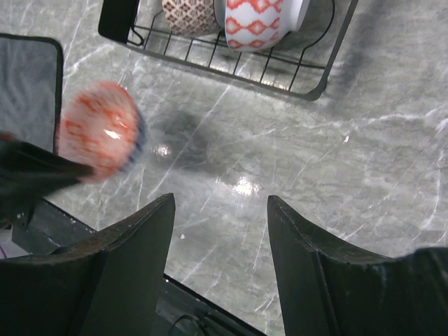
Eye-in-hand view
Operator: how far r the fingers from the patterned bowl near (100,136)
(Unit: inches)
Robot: Approximately 9.6 inches
